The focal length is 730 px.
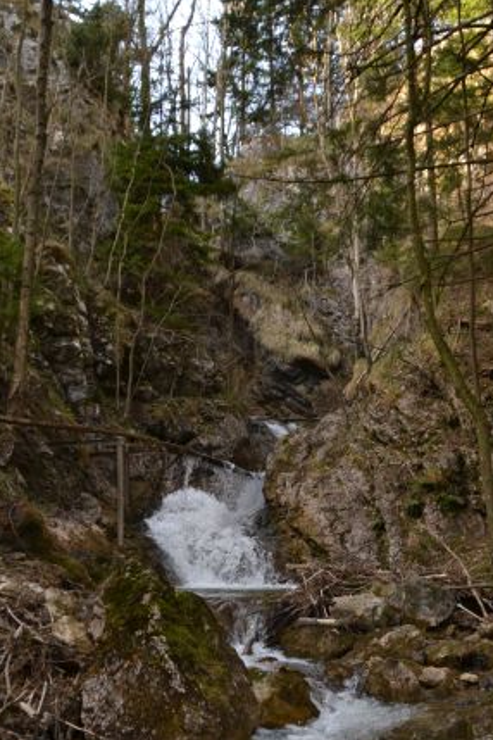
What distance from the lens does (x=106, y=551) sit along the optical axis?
11.7 meters

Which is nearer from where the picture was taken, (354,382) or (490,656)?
(490,656)

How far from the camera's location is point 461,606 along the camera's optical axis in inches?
345

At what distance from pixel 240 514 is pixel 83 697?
1242cm

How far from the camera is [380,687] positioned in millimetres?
7266

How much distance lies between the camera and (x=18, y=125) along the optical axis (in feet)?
71.3

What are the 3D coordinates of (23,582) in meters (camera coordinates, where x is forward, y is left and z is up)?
(6.77, 2.14, -2.03)

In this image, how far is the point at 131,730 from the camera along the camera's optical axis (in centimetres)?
501

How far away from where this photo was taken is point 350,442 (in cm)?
1545

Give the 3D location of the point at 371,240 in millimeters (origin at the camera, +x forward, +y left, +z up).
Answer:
(21243, -3497, 3545)

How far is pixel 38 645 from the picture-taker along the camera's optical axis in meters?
5.52

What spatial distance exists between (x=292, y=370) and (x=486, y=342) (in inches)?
478

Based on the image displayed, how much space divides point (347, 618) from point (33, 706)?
5305 mm

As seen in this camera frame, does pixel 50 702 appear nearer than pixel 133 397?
Yes

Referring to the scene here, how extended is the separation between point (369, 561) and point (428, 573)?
190cm

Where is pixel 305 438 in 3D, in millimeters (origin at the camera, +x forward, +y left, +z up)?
(16804, -1369, -1610)

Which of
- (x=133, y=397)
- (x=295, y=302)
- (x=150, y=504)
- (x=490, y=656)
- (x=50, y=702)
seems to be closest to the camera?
(x=50, y=702)

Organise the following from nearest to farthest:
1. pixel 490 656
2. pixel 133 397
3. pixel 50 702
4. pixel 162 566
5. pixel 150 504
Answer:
1. pixel 50 702
2. pixel 490 656
3. pixel 162 566
4. pixel 150 504
5. pixel 133 397

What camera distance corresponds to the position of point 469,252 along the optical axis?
935 centimetres

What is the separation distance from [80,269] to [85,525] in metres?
11.7

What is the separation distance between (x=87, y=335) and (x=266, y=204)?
13770 millimetres

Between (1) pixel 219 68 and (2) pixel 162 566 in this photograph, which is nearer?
(2) pixel 162 566

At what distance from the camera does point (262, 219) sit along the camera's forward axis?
3075cm
